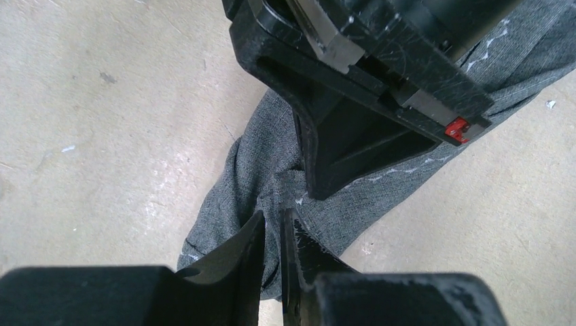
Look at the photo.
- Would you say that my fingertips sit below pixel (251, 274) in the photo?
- no
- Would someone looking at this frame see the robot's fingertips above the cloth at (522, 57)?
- no
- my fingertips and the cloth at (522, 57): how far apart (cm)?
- 17.7cm
